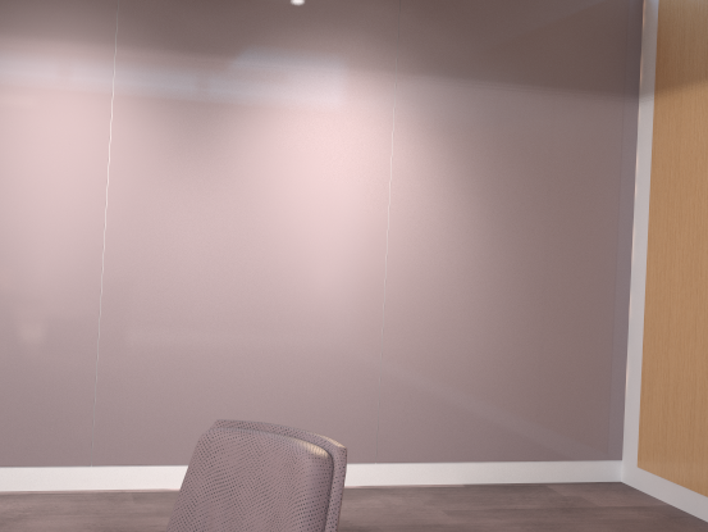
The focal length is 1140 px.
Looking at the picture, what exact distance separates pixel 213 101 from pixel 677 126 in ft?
8.60

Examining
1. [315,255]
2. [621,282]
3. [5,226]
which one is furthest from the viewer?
[621,282]

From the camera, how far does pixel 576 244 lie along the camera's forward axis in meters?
6.77

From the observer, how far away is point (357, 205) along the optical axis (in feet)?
21.1

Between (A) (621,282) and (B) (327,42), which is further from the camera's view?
(A) (621,282)

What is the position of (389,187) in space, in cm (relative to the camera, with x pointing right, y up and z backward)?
(21, 45, -647)

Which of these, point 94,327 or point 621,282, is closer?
point 94,327

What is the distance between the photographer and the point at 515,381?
6699mm

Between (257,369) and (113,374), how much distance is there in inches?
30.3

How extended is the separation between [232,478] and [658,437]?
436 centimetres

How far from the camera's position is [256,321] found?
6.31 metres

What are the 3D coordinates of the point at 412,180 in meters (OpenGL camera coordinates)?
(0.34, 0.49, -6.50)

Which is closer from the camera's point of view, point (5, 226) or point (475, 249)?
point (5, 226)

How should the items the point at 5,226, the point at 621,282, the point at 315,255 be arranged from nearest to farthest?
the point at 5,226
the point at 315,255
the point at 621,282

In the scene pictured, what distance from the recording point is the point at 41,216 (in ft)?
19.8

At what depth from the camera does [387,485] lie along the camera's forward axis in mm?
6540

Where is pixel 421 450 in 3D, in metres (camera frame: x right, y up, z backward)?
(0.39, -1.06, -6.58)

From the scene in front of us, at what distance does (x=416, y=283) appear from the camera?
653cm

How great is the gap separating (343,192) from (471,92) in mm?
969

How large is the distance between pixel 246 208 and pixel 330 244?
515 mm

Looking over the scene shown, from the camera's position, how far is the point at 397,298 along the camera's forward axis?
21.3ft

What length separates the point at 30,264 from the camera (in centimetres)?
602

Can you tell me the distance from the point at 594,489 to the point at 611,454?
0.31 meters
